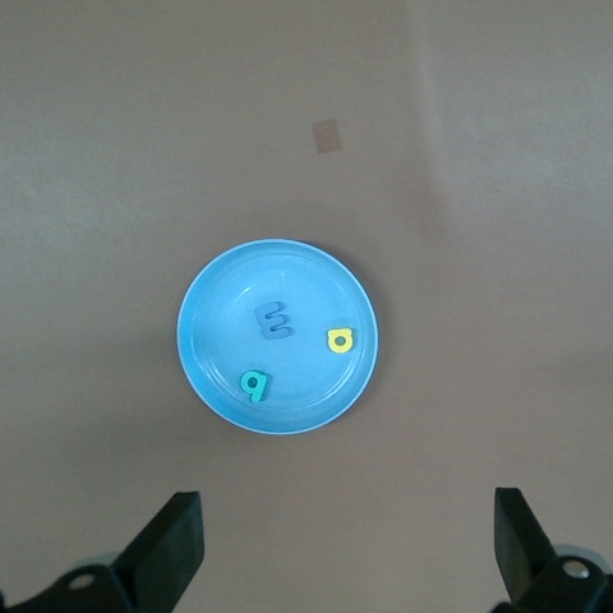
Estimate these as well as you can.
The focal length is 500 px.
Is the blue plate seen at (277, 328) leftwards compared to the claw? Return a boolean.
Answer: true
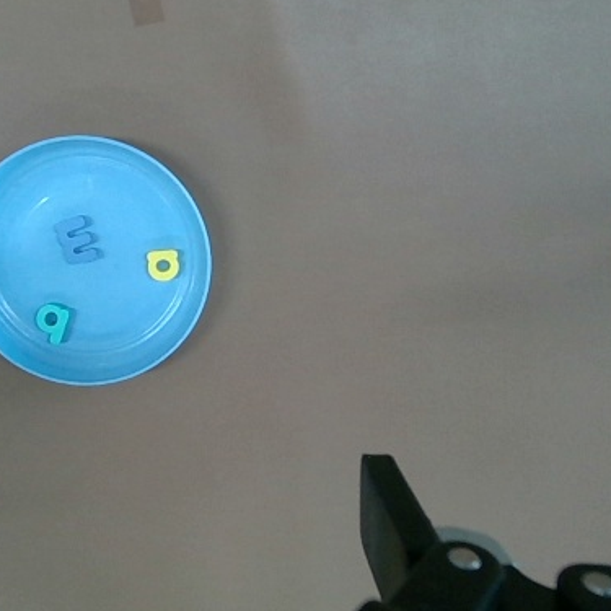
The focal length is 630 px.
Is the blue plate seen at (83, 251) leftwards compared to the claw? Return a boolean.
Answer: true
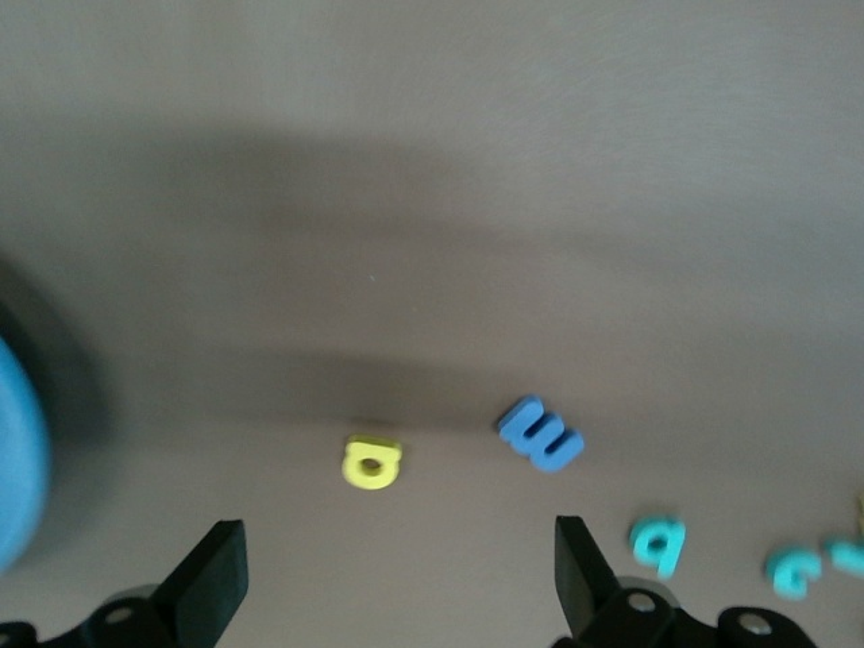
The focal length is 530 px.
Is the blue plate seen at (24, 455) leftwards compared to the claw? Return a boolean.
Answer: true
